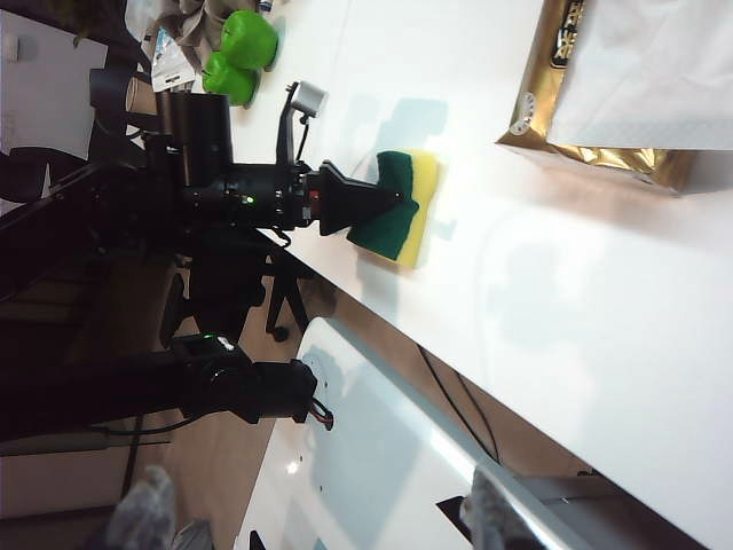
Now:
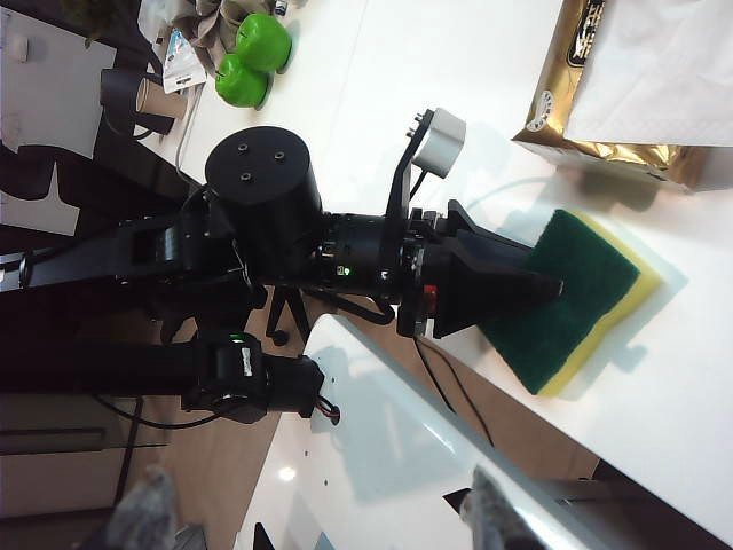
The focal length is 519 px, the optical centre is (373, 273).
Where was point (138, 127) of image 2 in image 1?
[129, 127]
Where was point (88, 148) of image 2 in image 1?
[82, 149]
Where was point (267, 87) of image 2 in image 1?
[255, 85]
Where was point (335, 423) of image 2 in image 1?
[328, 429]
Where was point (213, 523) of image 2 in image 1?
[218, 519]
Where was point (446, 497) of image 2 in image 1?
[438, 505]
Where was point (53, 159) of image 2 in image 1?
[45, 161]
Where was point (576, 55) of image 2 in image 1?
[558, 55]
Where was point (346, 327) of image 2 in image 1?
[338, 330]
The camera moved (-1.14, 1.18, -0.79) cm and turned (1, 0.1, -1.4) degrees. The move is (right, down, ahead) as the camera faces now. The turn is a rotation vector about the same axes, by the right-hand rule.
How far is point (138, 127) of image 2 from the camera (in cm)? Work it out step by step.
In image 1: (129, 127)
Lens distortion: small
With the camera's turn undone = (129, 127) rotated by (-1, -0.1, 1.4) degrees = (133, 131)
Parallax in x = 133 - 138 = -5 px, too small to triangulate
Depth by eye ≈ 142.1 cm
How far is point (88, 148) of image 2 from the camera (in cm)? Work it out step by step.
In image 1: (82, 149)
Lens distortion: small
With the camera's turn undone = (82, 149) rotated by (-1, -0.1, 1.4) degrees = (85, 151)
Parallax in x = 85 - 88 = -3 px, too small to triangulate
Depth by eye ≈ 345.9 cm
